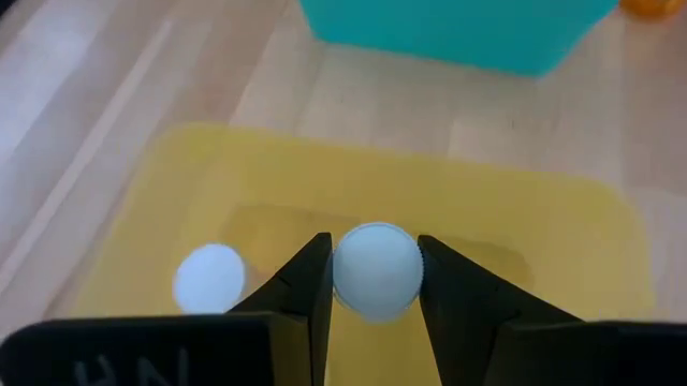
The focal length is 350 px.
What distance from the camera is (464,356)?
0.074m

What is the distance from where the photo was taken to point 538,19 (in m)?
0.183

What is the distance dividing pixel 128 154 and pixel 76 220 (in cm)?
5.0

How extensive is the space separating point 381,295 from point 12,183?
26.8cm

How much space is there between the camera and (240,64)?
0.823 ft

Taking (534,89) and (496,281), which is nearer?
(496,281)

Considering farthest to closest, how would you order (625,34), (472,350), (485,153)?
(625,34), (485,153), (472,350)

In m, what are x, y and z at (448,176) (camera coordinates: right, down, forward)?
(0.041, -0.008, 0.141)

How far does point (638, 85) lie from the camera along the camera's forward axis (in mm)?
213

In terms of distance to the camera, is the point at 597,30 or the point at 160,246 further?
the point at 597,30

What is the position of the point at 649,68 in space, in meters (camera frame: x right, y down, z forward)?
(0.191, -0.082, 0.217)

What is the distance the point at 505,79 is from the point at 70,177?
0.291 meters

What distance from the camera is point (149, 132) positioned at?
235mm

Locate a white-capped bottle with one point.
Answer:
(375, 271)

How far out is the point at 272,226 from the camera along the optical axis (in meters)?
0.198

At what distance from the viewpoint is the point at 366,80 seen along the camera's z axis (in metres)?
0.234

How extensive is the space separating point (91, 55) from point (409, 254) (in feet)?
1.002

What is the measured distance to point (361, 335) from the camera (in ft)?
0.563

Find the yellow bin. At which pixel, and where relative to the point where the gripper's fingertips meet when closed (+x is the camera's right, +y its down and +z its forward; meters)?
(537, 219), offset (0.071, -0.010, 0.038)
